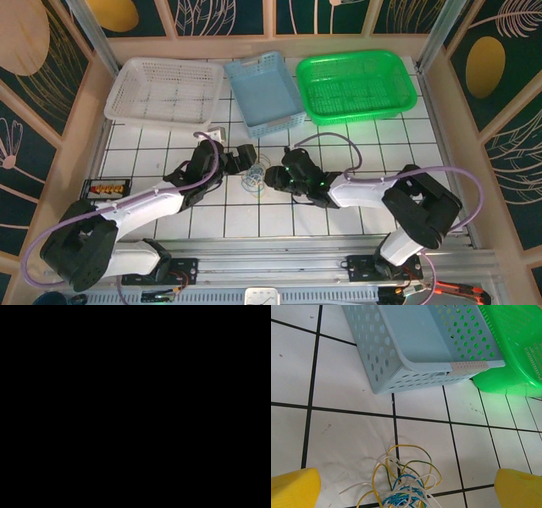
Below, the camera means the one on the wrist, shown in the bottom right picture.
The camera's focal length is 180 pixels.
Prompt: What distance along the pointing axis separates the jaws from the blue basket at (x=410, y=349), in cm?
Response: ~24.0 centimeters

